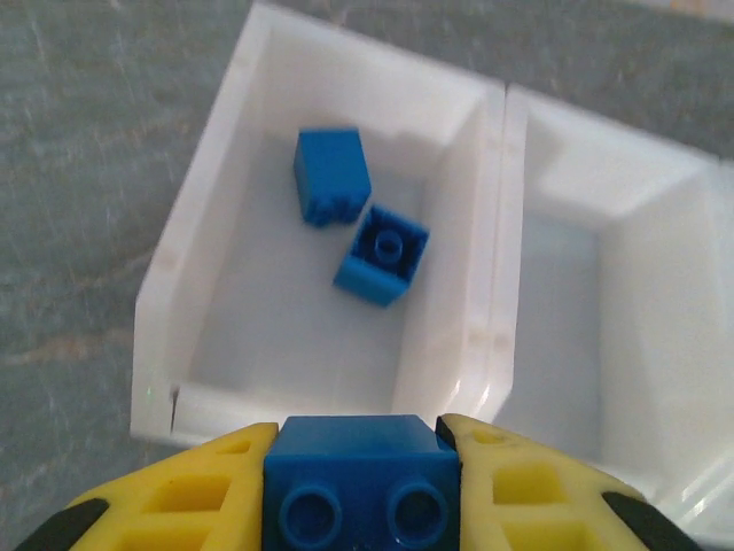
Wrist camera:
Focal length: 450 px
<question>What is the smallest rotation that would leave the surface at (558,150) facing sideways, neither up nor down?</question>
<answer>Approx. 3°.</answer>
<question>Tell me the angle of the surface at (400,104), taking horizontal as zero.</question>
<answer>Approx. 88°.</answer>
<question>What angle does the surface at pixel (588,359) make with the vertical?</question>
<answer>Approx. 89°.</answer>
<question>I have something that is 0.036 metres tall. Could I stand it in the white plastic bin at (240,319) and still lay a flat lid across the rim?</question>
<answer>Yes.</answer>
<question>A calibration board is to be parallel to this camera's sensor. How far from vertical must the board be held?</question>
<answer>Approx. 66°.</answer>
